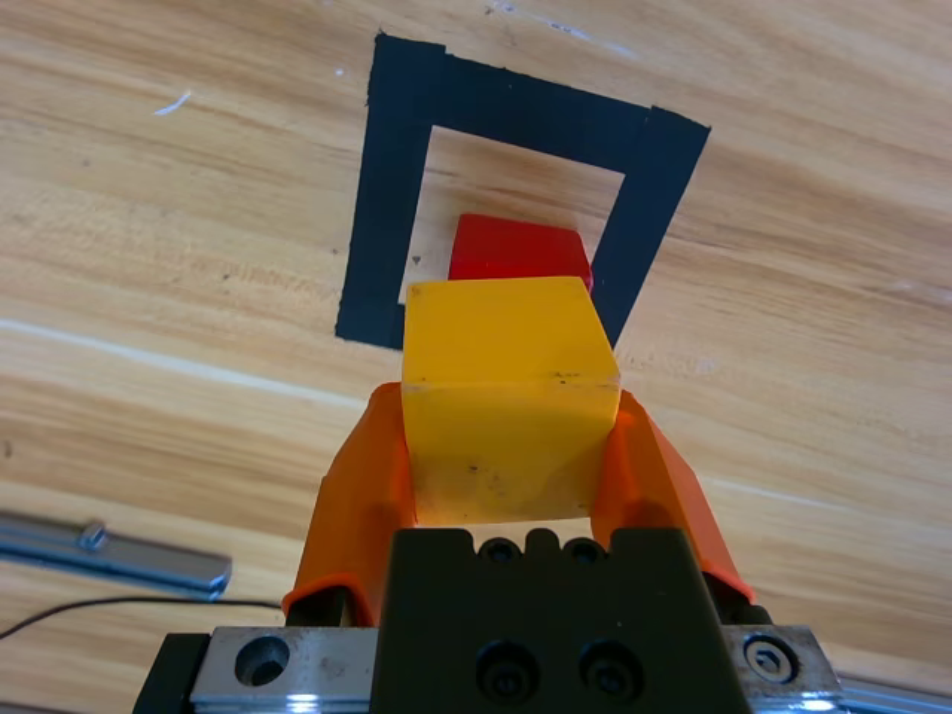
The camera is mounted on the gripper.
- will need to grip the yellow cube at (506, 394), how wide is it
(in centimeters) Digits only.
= 4.2
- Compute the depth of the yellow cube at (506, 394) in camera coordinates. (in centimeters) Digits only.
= 11.2
